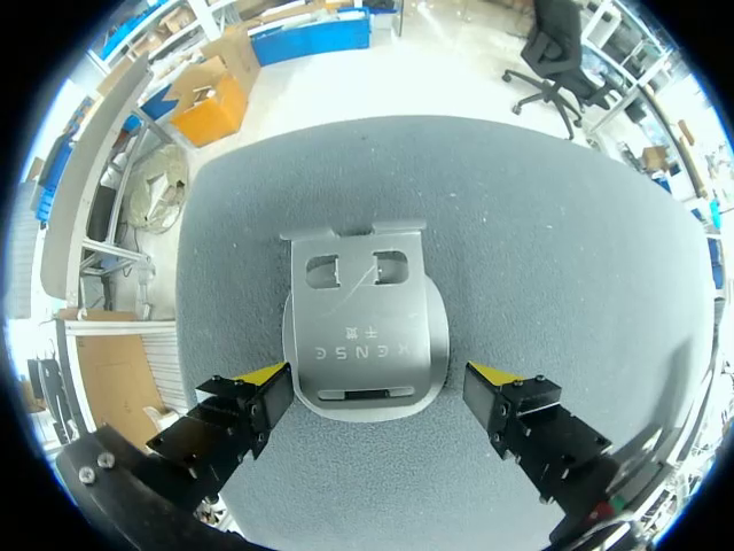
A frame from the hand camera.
Operator: How much distance separates the camera from the grey metal stand at <366, 333>?
A. 13.3 inches
B. 24.3 inches
C. 7.3 inches
D. 4.0 inches
Robot: D
Operator: How much distance separates the camera from the surface at <239, 388>?
A. 2.8 inches
B. 0.4 inches
C. 1.5 inches
D. 0.8 inches
Robot: A
Operator: How much distance separates the camera from the surface at <565, 180>?
A. 2.8 inches
B. 5.3 inches
C. 0.8 inches
D. 1.5 inches
Robot: B
Operator: How much distance separates the camera from the surface at <481, 433>?
A. 2.5 inches
B. 4.5 inches
C. 8.2 inches
Robot: B
Operator: How much distance separates the camera from the surface at <237, 199>?
A. 3.5 inches
B. 5.2 inches
Robot: B
Operator: How much distance separates the camera from the surface at <254, 188>?
A. 3.4 inches
B. 5.2 inches
C. 1.4 inches
D. 2.2 inches
Robot: B
